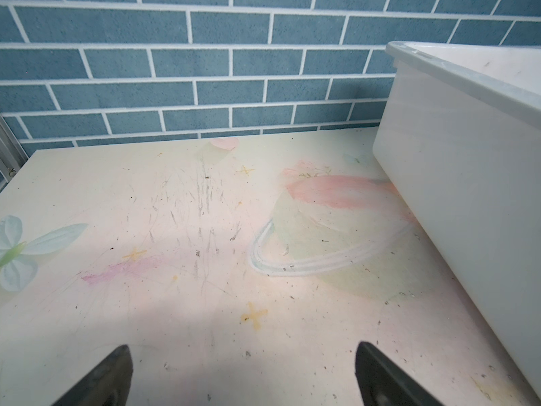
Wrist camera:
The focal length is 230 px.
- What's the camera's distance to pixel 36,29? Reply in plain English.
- Somewhere near 282 mm.
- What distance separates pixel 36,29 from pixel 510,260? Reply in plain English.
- Just about 554 mm.
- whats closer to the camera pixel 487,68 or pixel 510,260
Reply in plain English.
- Pixel 510,260 is nearer the lens.
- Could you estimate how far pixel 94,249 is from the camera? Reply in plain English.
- 217 mm from the camera.
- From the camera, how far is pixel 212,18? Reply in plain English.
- About 344 mm from the camera.
